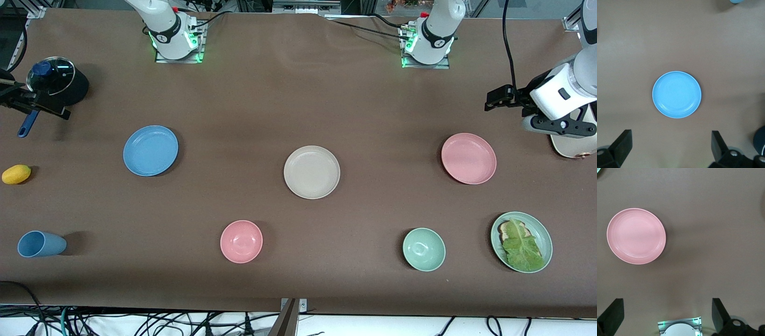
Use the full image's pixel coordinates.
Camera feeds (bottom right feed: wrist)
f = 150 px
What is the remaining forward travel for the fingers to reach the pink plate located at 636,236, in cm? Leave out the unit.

37

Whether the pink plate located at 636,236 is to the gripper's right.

No

